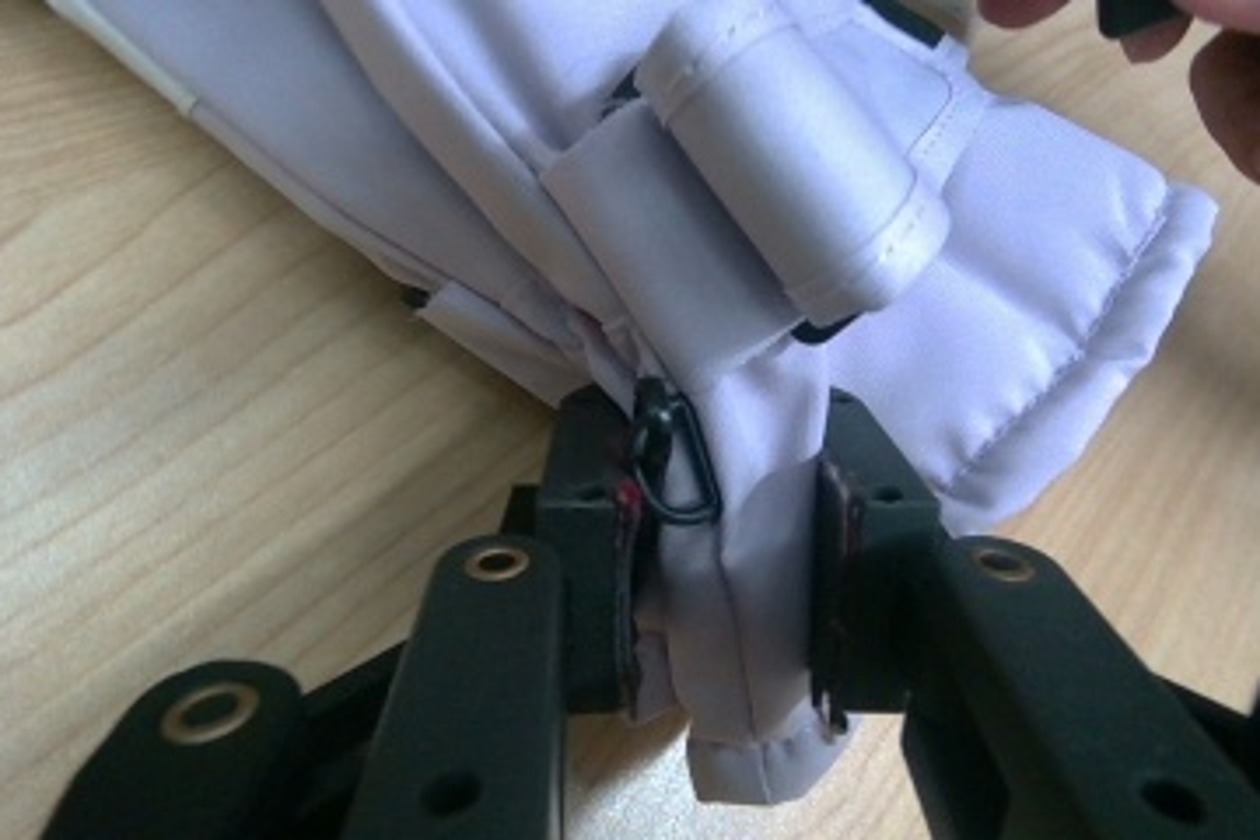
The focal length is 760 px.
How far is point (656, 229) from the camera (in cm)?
7.8
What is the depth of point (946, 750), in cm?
6.9
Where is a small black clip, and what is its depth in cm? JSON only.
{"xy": [666, 418], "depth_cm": 8.3}
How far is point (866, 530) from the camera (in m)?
0.07
